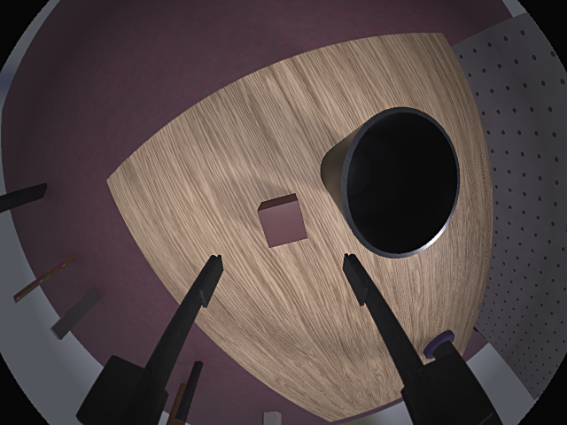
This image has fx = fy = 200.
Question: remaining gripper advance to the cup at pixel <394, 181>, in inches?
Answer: approximately 1.8 inches

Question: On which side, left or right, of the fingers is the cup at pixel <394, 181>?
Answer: right

